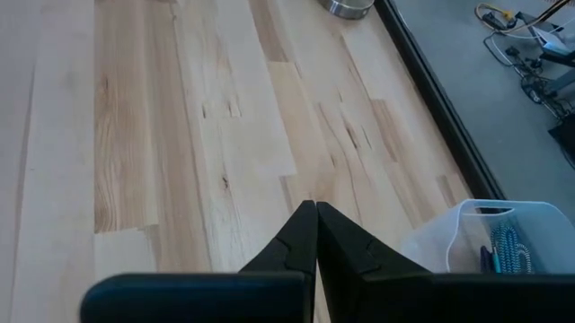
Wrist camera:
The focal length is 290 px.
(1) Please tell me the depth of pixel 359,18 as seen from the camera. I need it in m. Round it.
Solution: Its depth is about 0.46 meters.
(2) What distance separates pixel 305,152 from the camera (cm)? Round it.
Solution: Roughly 31 centimeters.
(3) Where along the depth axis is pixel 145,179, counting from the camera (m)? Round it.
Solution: 0.24 meters or so.
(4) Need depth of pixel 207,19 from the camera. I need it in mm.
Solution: Close to 350 millimeters.
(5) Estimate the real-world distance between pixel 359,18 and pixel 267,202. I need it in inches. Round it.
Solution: About 14 inches apart.
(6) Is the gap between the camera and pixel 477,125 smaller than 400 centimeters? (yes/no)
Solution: Yes.
